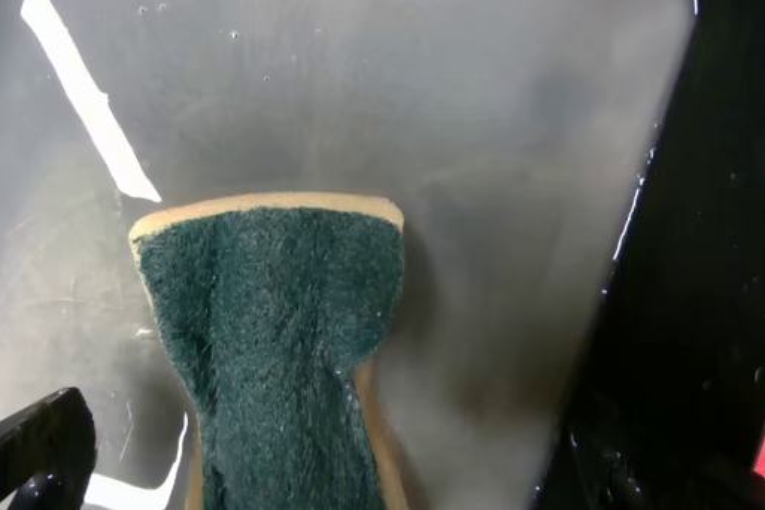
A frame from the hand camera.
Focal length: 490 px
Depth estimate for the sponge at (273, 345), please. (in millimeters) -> 88 millimetres
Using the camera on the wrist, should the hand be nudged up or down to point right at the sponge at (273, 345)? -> up
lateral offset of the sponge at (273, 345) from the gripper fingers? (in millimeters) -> 10 millimetres left
